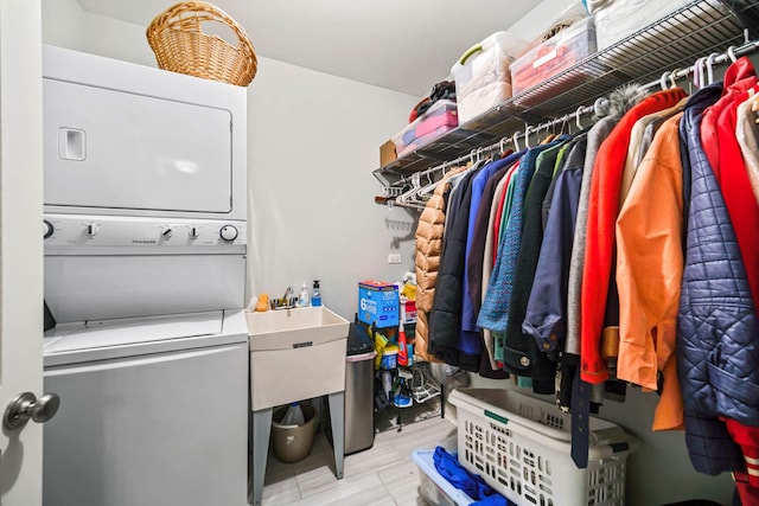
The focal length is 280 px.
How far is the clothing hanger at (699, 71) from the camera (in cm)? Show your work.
Endpoints: (699, 58), (698, 88)
Physical size ≈ 8.6 cm
Size in pixels = sqrt((699 - 698)^2 + (88 - 58)^2) = 30 px
Depth = focal length * physical size / size in pixels = 280 * 8.6 / 30 = 80.3 cm
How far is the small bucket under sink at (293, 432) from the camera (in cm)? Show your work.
Endpoints: (295, 402), (295, 462)
Physical size ≈ 37.2 cm
Size in pixels = 462 - 402 = 60 px
Depth = focal length * physical size / size in pixels = 280 * 37.2 / 60 = 173.6 cm
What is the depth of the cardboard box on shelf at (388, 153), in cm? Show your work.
Endpoints: (386, 140), (387, 165)
Physical size ≈ 19.9 cm
Size in pixels = sqrt((387 - 386)^2 + (165 - 140)^2) = 25 px
Depth = focal length * physical size / size in pixels = 280 * 19.9 / 25 = 222.9 cm
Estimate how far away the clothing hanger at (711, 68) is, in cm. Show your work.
Endpoints: (713, 52), (708, 84)
Physical size ≈ 9.0 cm
Size in pixels = sqrt((713 - 708)^2 + (84 - 52)^2) = 32 px
Depth = focal length * physical size / size in pixels = 280 * 9.0 / 32 = 78.8 cm
